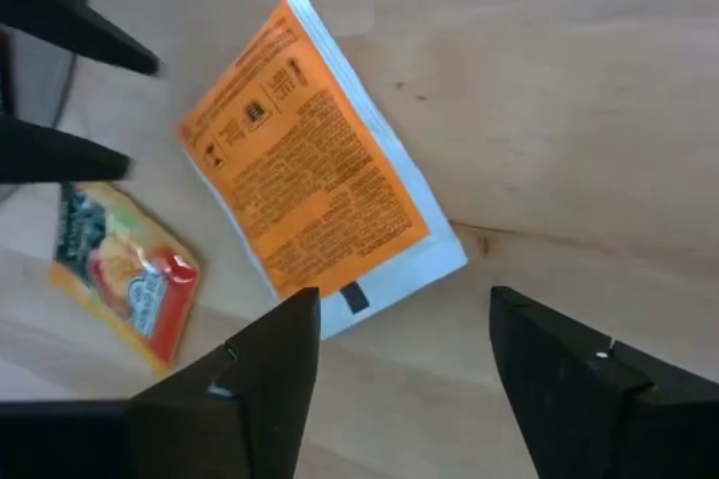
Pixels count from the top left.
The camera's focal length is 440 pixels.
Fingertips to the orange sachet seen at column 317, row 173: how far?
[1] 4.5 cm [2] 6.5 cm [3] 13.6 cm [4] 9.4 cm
1
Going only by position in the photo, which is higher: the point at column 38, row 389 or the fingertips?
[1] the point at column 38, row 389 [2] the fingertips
2
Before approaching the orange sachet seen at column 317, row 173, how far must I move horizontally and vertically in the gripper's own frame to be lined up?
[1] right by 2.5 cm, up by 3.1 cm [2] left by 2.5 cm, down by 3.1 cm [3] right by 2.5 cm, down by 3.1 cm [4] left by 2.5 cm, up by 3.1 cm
4
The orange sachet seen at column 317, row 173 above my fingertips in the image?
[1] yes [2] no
1
